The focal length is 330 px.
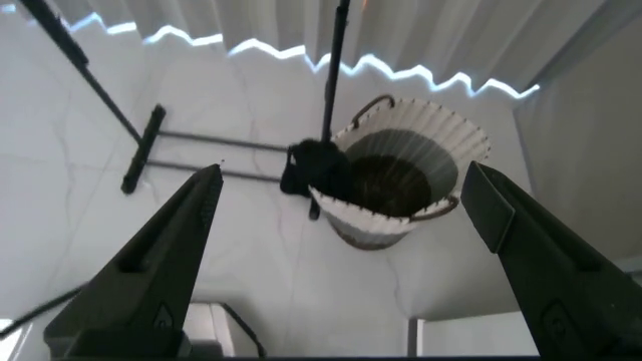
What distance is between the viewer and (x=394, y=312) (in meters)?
1.13

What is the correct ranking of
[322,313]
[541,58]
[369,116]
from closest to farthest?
1. [369,116]
2. [322,313]
3. [541,58]

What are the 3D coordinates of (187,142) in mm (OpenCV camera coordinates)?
(-545, -152, 1339)

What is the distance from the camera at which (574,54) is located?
4.363ft

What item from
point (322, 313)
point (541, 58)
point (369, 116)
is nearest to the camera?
point (369, 116)

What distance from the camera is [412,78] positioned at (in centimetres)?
159.9

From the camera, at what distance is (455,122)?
3.143 feet

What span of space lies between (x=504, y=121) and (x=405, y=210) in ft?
2.50

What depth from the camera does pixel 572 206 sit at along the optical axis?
122.1 cm

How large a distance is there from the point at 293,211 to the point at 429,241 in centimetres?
54.2

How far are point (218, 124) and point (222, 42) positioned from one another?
18.31 inches

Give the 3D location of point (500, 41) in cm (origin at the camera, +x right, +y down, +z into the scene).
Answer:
(78.4, -59.6, 138.4)

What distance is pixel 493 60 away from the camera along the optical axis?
1.47 meters

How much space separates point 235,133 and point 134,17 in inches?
28.01

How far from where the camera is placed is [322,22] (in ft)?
4.53

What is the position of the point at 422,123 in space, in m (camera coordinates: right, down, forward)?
(0.327, -0.175, 1.014)

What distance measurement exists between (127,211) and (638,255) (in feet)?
5.67

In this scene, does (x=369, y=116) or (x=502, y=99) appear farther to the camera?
(x=502, y=99)

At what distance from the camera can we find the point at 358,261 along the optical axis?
119.5cm

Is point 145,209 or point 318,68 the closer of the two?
point 145,209

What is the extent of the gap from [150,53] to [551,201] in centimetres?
187.8

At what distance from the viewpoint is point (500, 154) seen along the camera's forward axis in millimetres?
1460
